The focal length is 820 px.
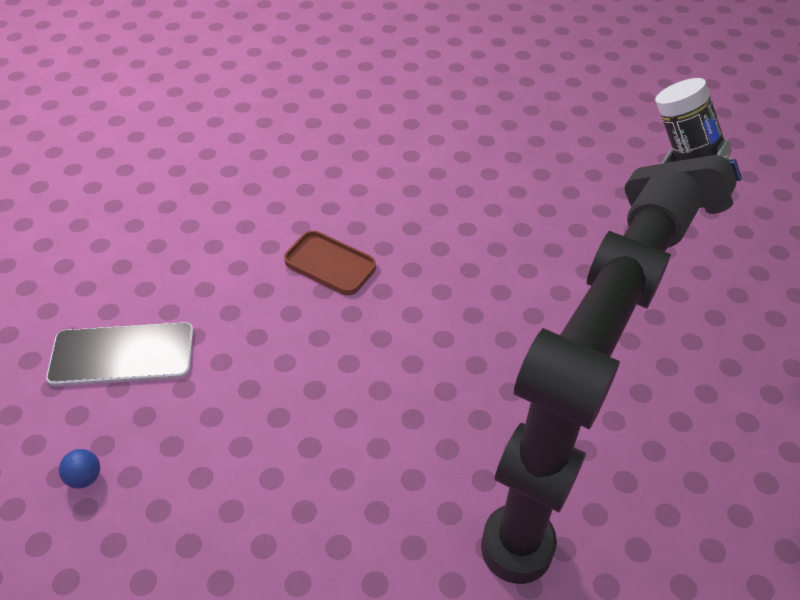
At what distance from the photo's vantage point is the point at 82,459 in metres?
0.825

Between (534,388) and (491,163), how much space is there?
662 millimetres

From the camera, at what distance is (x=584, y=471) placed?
864 mm

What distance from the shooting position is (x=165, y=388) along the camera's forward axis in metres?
0.926

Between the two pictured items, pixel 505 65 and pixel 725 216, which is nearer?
pixel 725 216

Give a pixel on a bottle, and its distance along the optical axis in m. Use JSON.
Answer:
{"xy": [691, 124], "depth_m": 0.831}

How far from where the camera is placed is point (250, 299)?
1011 mm

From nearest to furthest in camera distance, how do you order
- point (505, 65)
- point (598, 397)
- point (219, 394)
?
point (598, 397)
point (219, 394)
point (505, 65)

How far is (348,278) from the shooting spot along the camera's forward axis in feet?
3.381

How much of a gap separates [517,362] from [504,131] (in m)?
0.424

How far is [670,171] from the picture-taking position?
80.1cm

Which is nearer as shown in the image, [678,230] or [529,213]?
[678,230]

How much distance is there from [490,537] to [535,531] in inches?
2.54

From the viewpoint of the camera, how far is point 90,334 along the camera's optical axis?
96.4 cm

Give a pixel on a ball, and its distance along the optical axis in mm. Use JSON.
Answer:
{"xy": [79, 468], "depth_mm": 820}

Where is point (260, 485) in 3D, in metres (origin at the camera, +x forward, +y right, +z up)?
(0.850, -0.144, -0.192)

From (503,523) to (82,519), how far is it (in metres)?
0.420

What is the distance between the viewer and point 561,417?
0.587 m

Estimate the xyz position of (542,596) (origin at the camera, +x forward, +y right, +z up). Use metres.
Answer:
(0.778, 0.135, -0.281)
